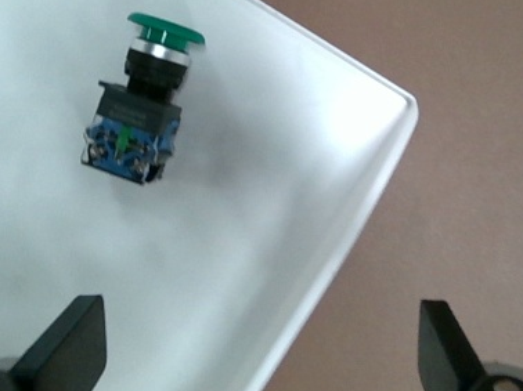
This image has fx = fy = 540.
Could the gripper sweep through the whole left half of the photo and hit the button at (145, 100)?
yes
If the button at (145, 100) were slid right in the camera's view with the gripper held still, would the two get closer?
yes
